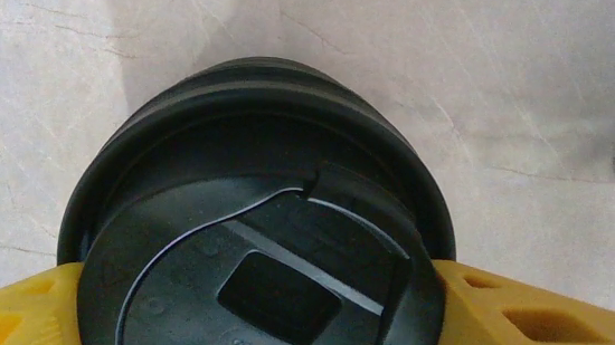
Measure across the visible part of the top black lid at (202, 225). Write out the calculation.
Physical span ≈ 8.7 cm
Endpoints: (63, 225), (451, 225)
Apparent span = 451 - 63 = 388 px
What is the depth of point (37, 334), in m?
0.068
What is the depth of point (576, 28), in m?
0.151
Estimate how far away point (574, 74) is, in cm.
15.4
